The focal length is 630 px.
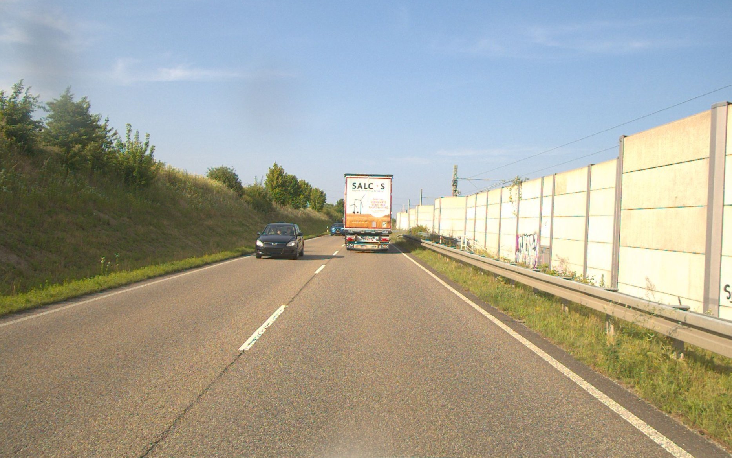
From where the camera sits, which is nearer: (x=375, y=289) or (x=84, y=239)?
(x=375, y=289)

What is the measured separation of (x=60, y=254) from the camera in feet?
60.7

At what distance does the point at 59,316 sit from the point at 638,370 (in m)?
8.20

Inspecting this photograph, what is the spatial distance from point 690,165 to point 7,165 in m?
21.4

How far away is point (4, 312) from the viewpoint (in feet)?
31.9

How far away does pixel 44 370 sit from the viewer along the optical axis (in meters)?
6.34

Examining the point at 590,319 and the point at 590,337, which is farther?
the point at 590,319

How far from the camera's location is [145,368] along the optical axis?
6462mm

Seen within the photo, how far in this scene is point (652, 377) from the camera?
614cm

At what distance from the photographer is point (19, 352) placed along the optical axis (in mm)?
7214

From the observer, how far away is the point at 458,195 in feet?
196

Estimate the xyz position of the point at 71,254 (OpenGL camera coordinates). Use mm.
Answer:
(-8751, -719, -18984)

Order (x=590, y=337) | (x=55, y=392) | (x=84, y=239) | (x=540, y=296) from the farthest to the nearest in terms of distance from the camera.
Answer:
1. (x=84, y=239)
2. (x=540, y=296)
3. (x=590, y=337)
4. (x=55, y=392)

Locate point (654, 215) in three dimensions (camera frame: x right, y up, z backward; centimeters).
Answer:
(745, 33, -1627)

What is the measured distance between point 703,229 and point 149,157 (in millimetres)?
28622

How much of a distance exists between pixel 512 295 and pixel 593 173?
49.1 feet

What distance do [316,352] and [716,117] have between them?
10.7 m

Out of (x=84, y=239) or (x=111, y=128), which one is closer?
(x=84, y=239)

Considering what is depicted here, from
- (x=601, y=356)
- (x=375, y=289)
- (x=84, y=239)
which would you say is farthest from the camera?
(x=84, y=239)

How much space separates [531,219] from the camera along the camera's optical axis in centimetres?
3519

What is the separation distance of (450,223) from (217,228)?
2627 cm

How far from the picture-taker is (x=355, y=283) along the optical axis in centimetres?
1642

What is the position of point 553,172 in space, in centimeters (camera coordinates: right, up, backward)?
(929, 265, -3118)
